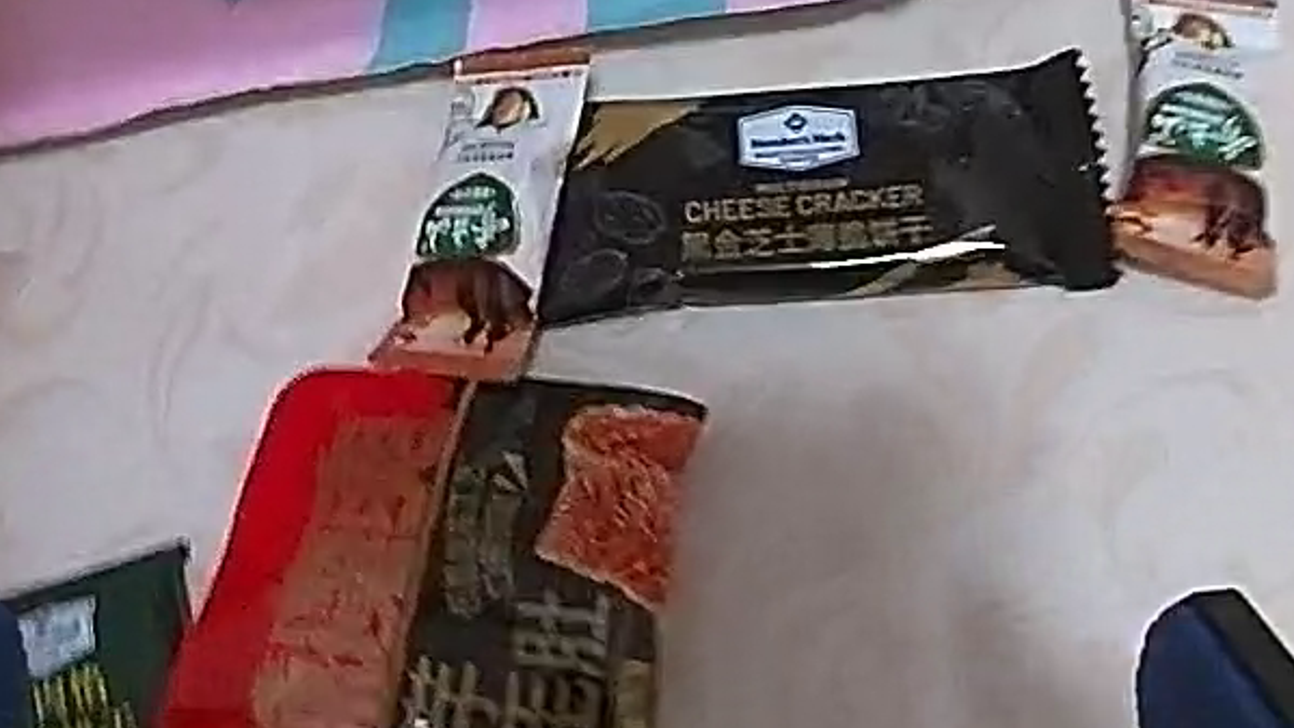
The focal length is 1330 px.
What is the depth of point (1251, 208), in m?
0.19
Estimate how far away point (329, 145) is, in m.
0.24
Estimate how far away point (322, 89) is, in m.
0.24
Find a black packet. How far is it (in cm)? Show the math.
Position in the image: (888, 182)
Endpoints: (559, 204), (1100, 169)
Apparent size = √((1100 - 559)² + (204 - 169)²) = 542 px
True size ≈ 8.6 cm
Depth = focal length × true size / apparent size = 1330 × 8.6 / 542 = 21.1 cm
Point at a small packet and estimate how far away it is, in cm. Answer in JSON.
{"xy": [1189, 210], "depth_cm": 18.9}
